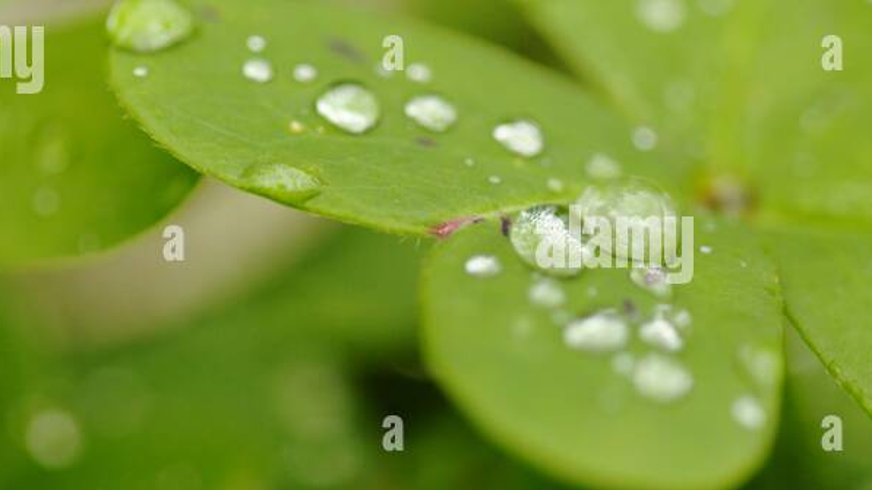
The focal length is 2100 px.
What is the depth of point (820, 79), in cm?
5.7
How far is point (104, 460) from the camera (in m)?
0.06
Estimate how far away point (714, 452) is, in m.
0.04
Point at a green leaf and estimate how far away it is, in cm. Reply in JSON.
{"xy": [346, 63], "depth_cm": 5.0}
